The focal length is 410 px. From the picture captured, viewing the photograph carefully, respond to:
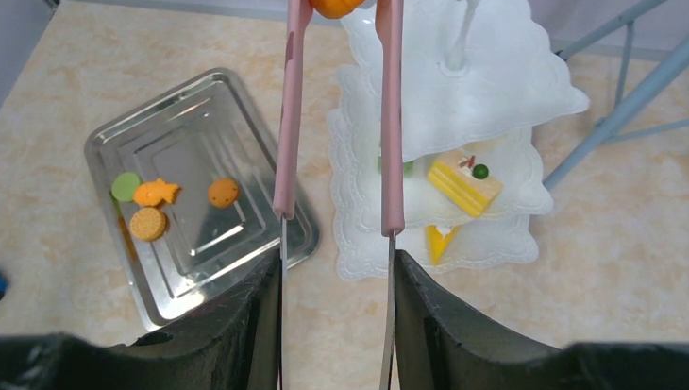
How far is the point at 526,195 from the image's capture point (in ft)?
1.298

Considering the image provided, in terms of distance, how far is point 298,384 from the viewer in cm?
48.8

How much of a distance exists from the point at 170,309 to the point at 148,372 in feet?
1.806

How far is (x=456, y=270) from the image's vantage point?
0.512 m

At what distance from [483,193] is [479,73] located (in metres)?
0.113

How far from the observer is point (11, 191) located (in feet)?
2.068

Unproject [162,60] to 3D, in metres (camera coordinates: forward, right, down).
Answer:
(0.686, -0.304, -0.224)

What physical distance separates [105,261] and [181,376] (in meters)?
0.616

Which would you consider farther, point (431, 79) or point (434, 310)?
point (431, 79)

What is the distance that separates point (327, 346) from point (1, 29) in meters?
0.786

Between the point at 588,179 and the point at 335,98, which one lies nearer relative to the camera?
the point at 588,179

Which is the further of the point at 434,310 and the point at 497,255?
the point at 497,255

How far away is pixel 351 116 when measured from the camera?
443 mm

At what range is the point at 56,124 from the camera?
66.6cm

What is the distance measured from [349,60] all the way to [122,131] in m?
0.373

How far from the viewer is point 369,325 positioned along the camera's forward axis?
0.502 metres

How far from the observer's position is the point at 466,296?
500 mm

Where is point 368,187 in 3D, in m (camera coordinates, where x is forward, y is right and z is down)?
(0.414, 0.025, -0.008)

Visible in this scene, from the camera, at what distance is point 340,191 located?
0.550 m

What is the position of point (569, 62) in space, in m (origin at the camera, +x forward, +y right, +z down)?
(0.599, 0.336, -0.197)

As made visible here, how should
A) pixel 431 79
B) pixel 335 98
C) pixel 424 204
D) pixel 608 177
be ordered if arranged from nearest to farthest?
pixel 431 79, pixel 424 204, pixel 608 177, pixel 335 98

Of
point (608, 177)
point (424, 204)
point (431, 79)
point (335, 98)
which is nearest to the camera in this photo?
point (431, 79)

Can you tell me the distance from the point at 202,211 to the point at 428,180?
33.4 cm
